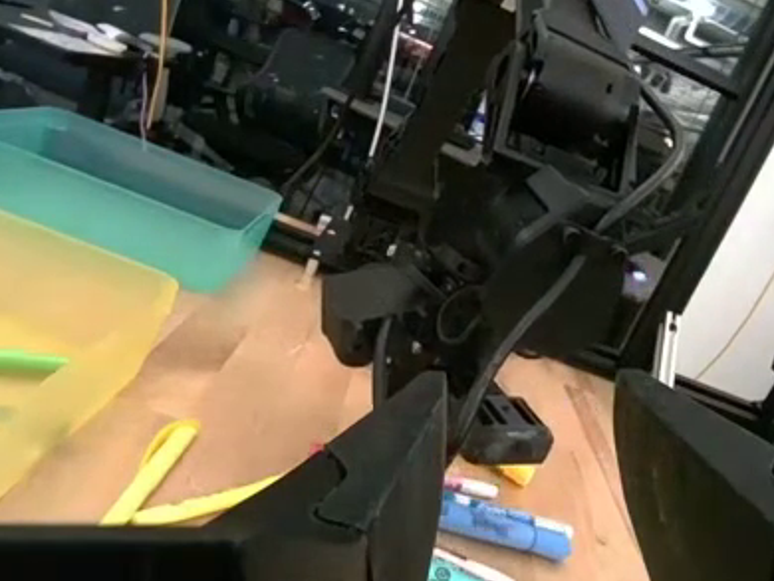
fingers to the blue marker at (479, 522) forward along the gripper's pointing direction: 232 mm
left-right and up-down from the gripper's centerline to the blue marker at (479, 522): Left by 8 mm, down by 218 mm
